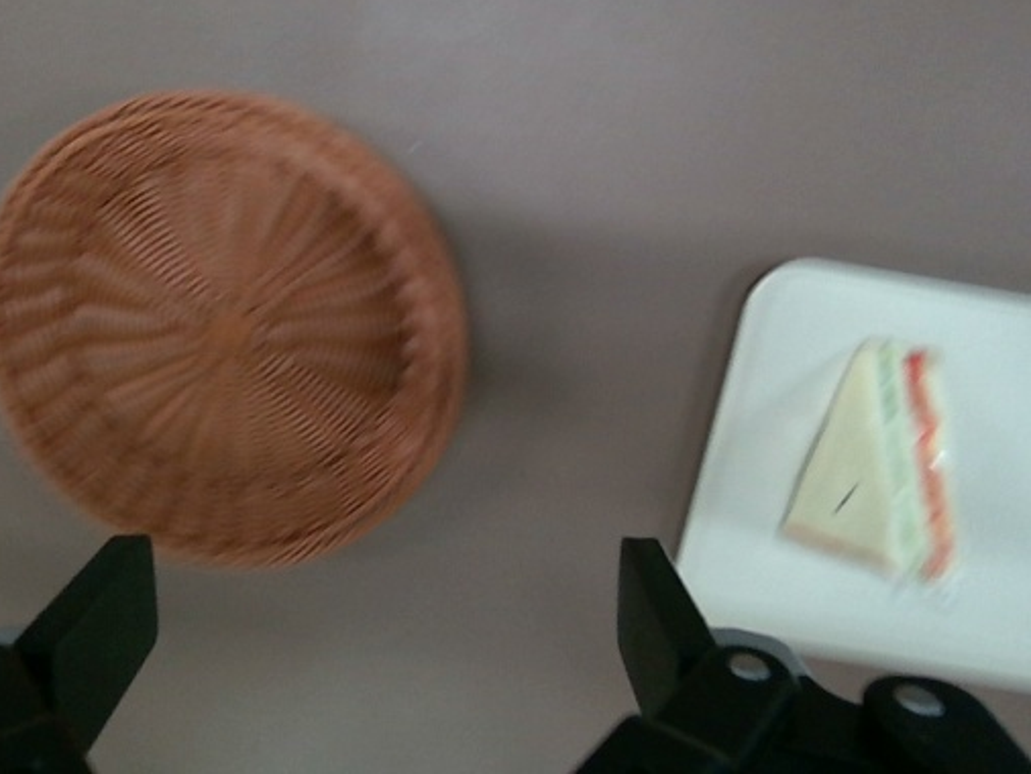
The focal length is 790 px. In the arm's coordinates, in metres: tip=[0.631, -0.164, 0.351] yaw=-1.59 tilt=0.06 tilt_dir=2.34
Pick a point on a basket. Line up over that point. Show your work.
Basket: at (219, 333)
Spot straight below the gripper: (448, 282)
Error right in the picture: about -0.151 m
Error up in the picture: about -0.043 m
Picture right, in the arm's axes = (cos(yaw), sin(yaw)) = (cos(-1.59), sin(-1.59)) = (-0.019, -1.000)
Picture up, in the arm's axes = (-sin(yaw), cos(yaw)) = (1.000, -0.019)
Move = error right * picture right + error up * picture up = -0.151 * (-0.019, -1.000) + (-0.043) * (1.000, -0.019) = (-0.040, 0.152) m
Target = tip + move = (0.631, -0.164) + (-0.040, 0.152) = (0.591, -0.012) m
Length of the move = sqrt((-0.040)^2 + 0.152^2) = 0.157 m
Already lined up (within 0.02 m)? 0.157 >= 0.02, so no
